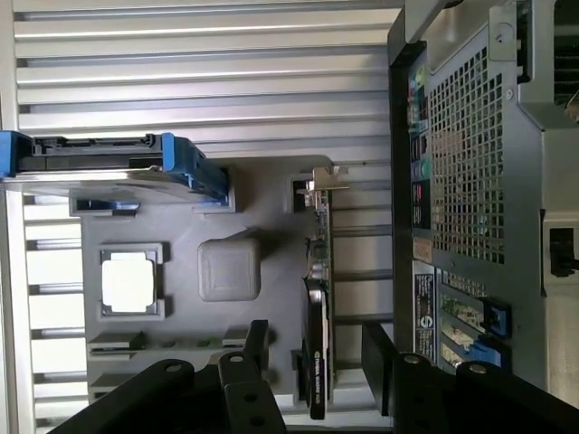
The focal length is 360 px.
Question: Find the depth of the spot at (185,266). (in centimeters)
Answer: 30.7

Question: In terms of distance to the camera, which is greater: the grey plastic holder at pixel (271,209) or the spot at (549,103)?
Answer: grey plastic holder at pixel (271,209)

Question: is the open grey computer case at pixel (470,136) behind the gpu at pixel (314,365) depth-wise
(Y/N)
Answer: N

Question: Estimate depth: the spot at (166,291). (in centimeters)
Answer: 30.6

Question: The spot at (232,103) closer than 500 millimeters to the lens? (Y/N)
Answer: Y

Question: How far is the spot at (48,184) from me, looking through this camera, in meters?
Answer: 0.172

